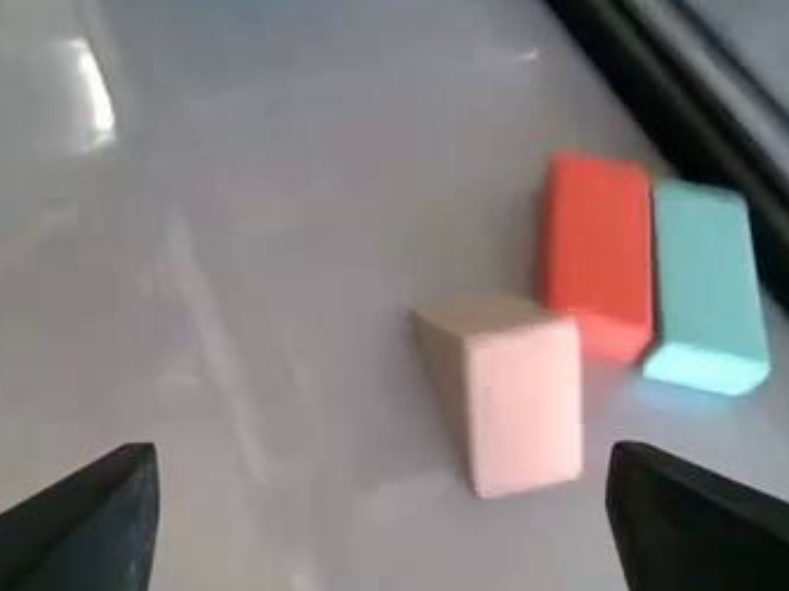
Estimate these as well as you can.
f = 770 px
Input: Let's figure out how wide the light-blue block at column 710, row 356 is.
A) 3 cm B) 5 cm
Output: A
Input: Please check if the red block at column 599, row 227's width goes beyond 1 cm.
A) No B) Yes
Output: B
Input: how far away is the red block at column 599, row 227 from the camera in this shot
A) 22 cm B) 44 cm
Output: A
